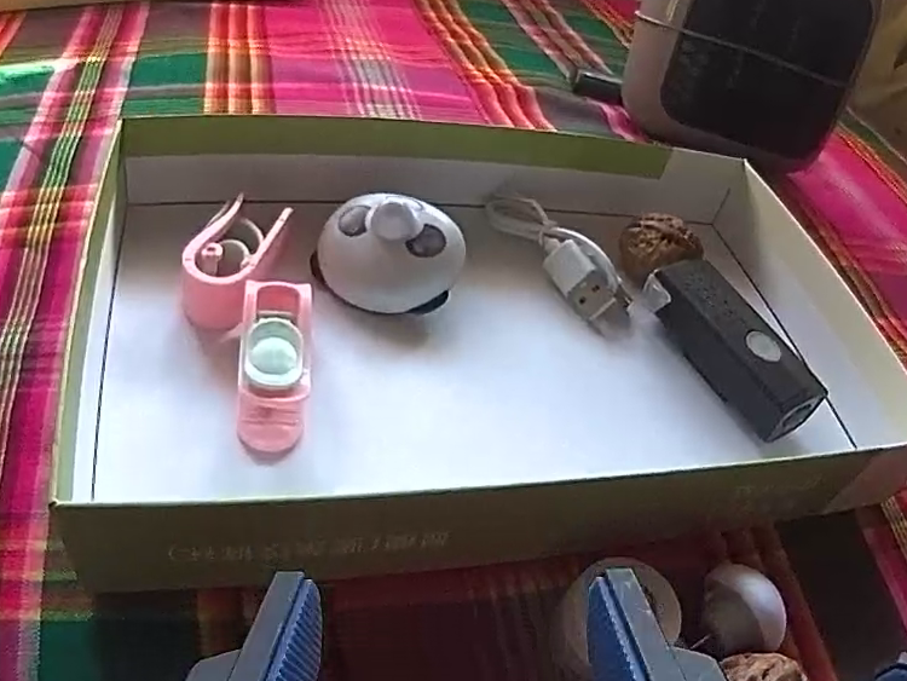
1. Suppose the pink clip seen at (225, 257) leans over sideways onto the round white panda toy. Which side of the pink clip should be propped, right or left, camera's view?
right
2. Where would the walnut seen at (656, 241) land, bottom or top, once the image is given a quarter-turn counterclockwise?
top
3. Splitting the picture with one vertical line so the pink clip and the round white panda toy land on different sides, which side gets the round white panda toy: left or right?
right
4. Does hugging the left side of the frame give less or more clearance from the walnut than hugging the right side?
more
